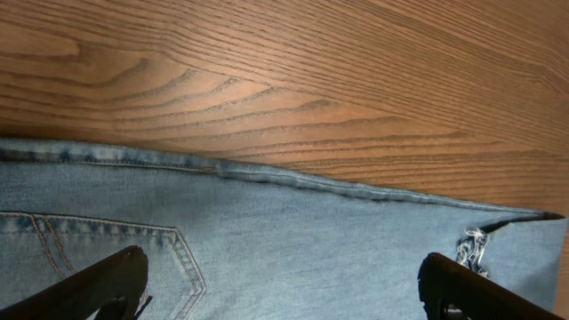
From the viewpoint of someone facing the lens, which side is the denim at [276, 244] on when compared to the pocket at [54, 244], right or left? Left.
With x increasing to the right across the image, is the x-coordinate of the pocket at [54, 244] greater than that of the denim at [276, 244]? No.
